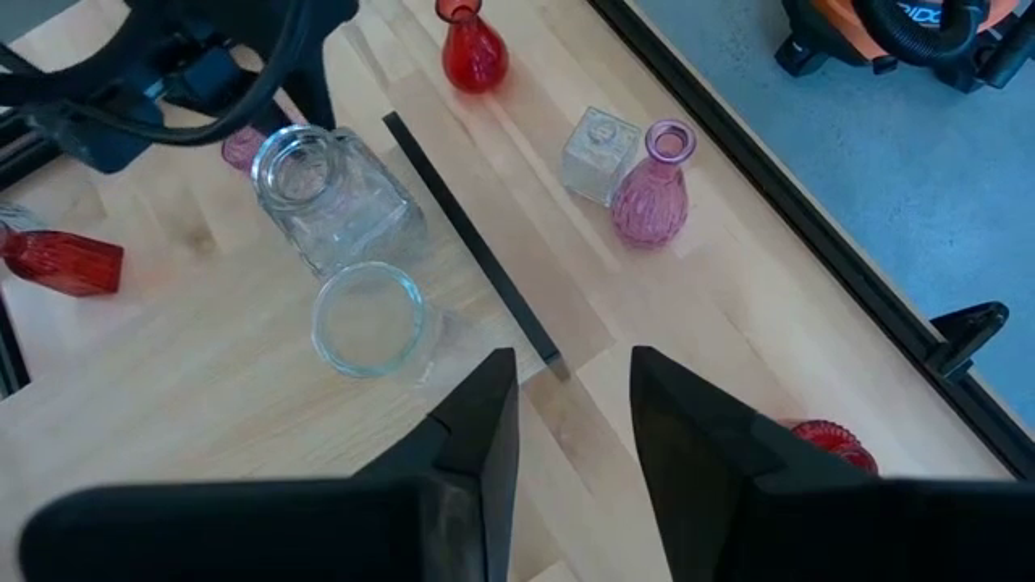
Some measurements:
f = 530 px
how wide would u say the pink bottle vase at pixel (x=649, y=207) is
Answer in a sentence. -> From the image, the width of the pink bottle vase at pixel (x=649, y=207) is estimated at 5 centimeters.
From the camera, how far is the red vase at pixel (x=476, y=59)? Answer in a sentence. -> In camera coordinates, the red vase at pixel (x=476, y=59) has a depth of 52 centimeters.
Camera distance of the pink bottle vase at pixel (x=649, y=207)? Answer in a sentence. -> The distance from the camera to the pink bottle vase at pixel (x=649, y=207) is 44 centimeters.
